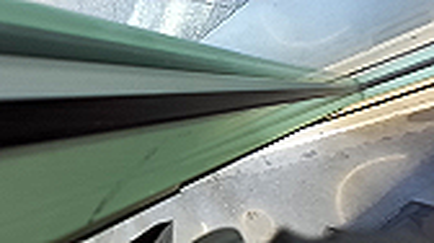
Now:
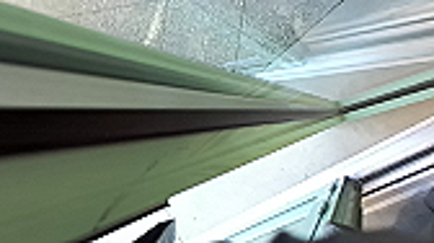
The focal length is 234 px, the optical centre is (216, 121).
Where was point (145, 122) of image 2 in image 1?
moved
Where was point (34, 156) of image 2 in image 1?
on the gripper
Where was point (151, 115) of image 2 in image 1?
moved
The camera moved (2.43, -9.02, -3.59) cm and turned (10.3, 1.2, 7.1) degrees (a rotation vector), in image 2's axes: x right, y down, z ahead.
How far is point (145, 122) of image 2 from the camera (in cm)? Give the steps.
Same point in image 1: it moved, so can't triangulate
Estimated depth ≈ 16.4 cm
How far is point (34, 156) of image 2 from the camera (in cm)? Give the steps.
Same point in image 1: it moves with the camera, so can't triangulate
Estimated depth ≈ 12.0 cm
